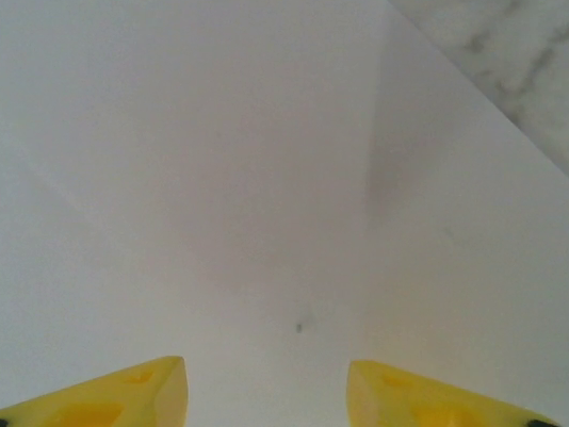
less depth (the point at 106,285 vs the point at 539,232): The point at 539,232.
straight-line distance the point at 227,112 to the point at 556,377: 9.1 cm.
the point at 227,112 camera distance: 9.6 cm.
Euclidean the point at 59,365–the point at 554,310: 14.4 cm.
